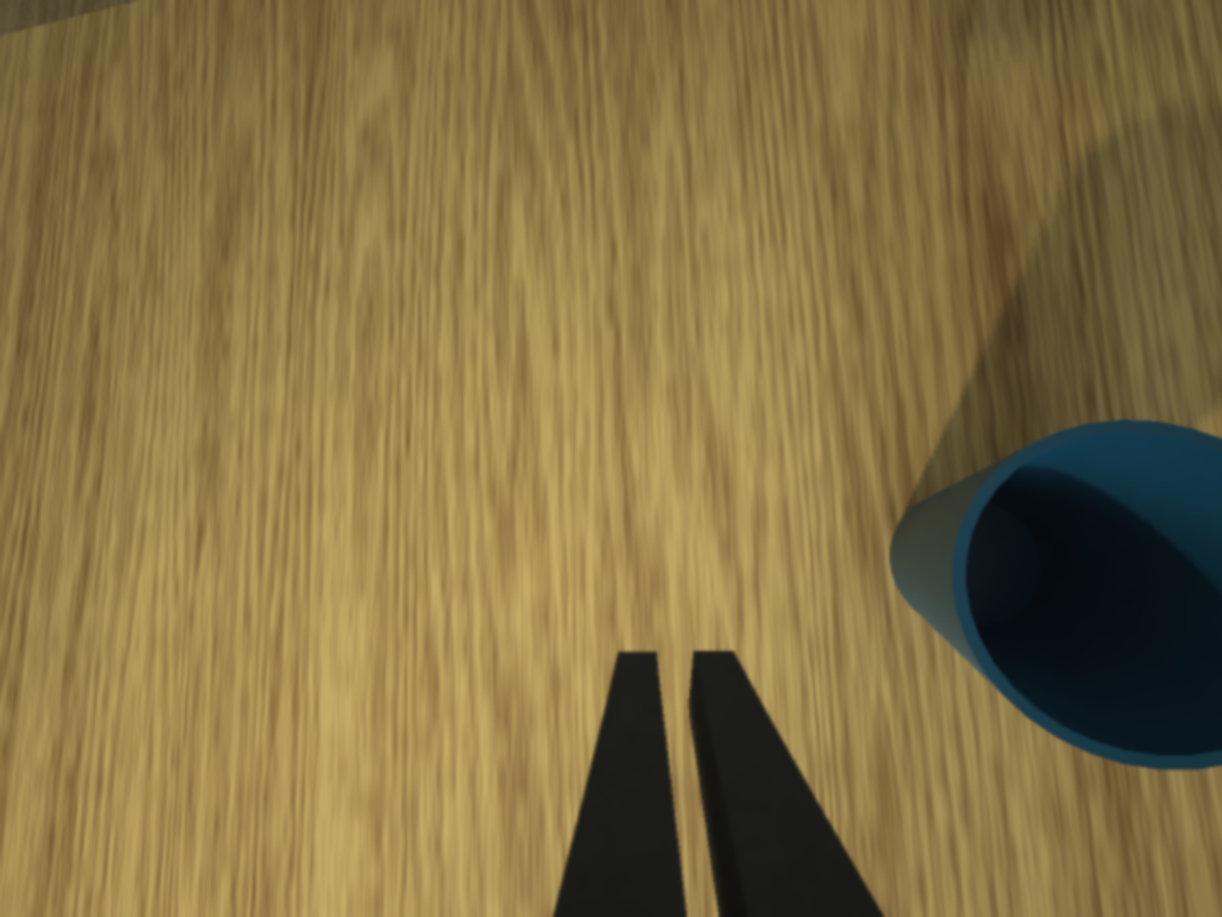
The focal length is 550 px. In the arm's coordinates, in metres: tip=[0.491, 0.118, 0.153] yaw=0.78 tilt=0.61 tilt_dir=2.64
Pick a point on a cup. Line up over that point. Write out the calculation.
Cup: at (1087, 586)
Going straight down, the gripper lands at: (701, 581)
Error right in the picture ≈ 0.127 m
Error up in the picture ≈ 0.003 m
Picture right, in the arm's axes = (cos(yaw), sin(yaw)) = (cos(0.78), sin(0.78)) = (0.711, 0.703)
Picture up, in the arm's axes = (-sin(yaw), cos(yaw)) = (-0.703, 0.711)
Move = error right × picture right + error up × picture up = 0.127 × (0.711, 0.703) + 0.003 × (-0.703, 0.711) = (0.088, 0.091) m
Goal = tip + move = (0.491, 0.118) + (0.088, 0.091) = (0.579, 0.209) m
Distance to move = √(0.088² + 0.091²) = 0.127 m
Lined up before the move (within 0.02 m)? 0.127 ≥ 0.02, so no
